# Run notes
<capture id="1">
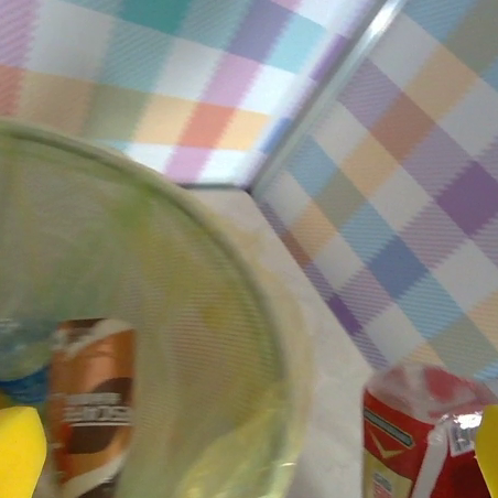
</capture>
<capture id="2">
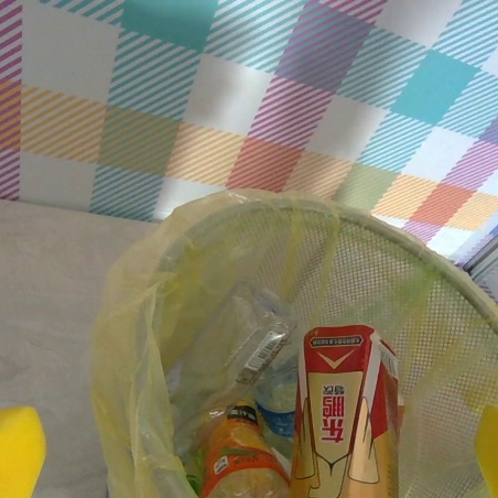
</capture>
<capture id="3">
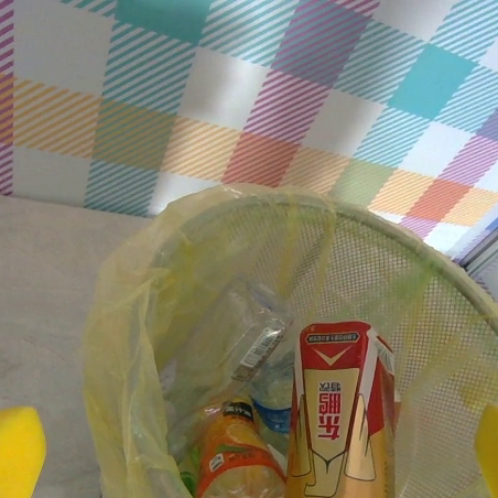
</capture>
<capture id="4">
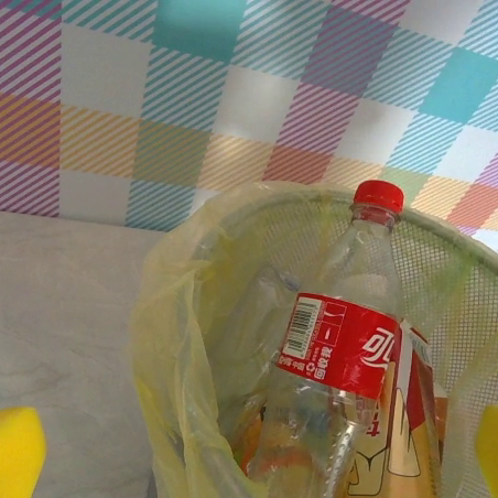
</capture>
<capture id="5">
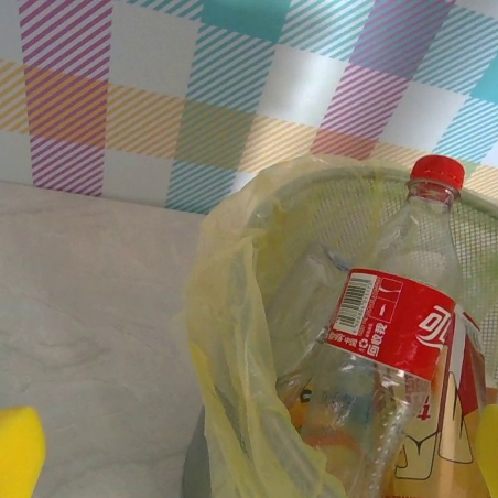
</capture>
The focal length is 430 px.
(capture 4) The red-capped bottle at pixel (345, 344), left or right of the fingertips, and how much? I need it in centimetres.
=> Right: 4.8 cm
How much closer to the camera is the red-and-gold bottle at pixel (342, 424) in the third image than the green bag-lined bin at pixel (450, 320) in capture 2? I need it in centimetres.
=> 6.3 cm
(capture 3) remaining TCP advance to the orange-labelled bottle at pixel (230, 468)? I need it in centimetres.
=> 12.8 cm
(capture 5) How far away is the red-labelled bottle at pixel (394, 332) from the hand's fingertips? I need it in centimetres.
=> 15.0 cm
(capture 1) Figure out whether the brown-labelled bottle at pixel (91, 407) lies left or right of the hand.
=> Left
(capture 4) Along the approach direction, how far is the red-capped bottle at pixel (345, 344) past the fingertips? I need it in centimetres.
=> 12.3 cm
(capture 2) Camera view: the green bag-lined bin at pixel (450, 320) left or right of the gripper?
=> Right
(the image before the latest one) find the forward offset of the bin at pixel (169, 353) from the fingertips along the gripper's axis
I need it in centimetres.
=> 7.2 cm
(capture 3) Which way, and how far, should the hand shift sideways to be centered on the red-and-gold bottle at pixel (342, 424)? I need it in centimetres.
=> Right: 5.3 cm
